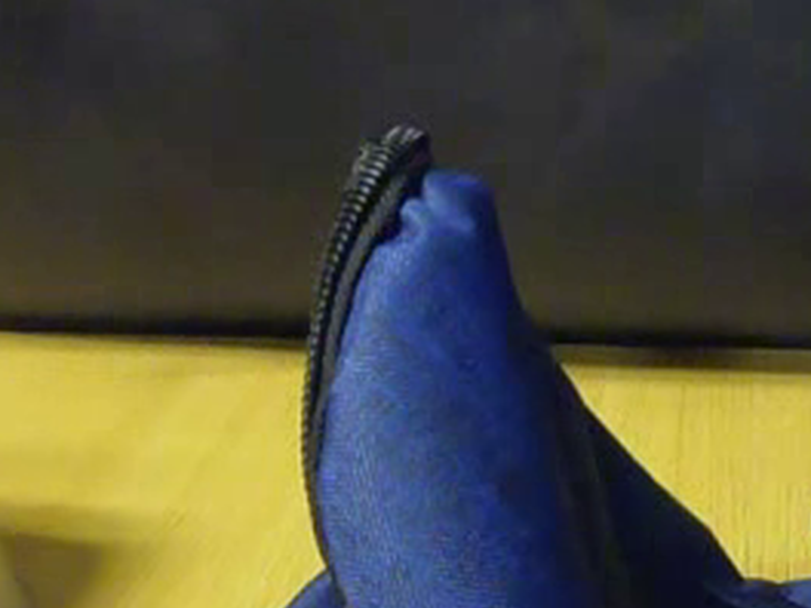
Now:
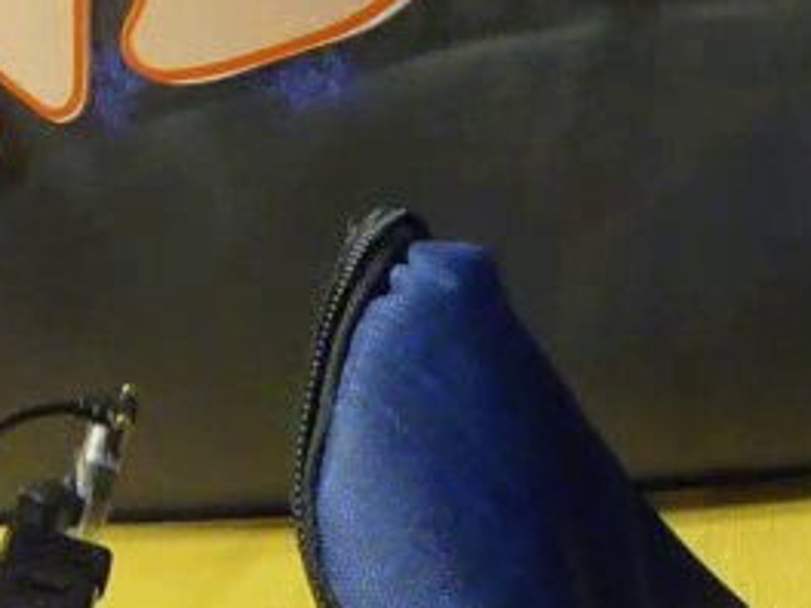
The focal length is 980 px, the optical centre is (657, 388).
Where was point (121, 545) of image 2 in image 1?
[56, 356]
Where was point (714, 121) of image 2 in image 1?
out of view
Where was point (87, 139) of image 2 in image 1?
out of view
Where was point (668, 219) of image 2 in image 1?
[703, 61]
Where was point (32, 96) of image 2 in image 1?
out of view
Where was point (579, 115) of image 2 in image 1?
out of view
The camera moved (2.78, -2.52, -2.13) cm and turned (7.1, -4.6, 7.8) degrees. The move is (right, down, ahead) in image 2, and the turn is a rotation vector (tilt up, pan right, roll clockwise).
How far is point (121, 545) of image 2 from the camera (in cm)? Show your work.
Same point in image 1: (56, 356)
Lens distortion: too large to triangulate
Depth by eye: about 62.9 cm
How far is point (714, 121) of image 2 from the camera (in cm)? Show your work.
Same point in image 1: out of view, so can't triangulate
Depth by eye: about 38.7 cm
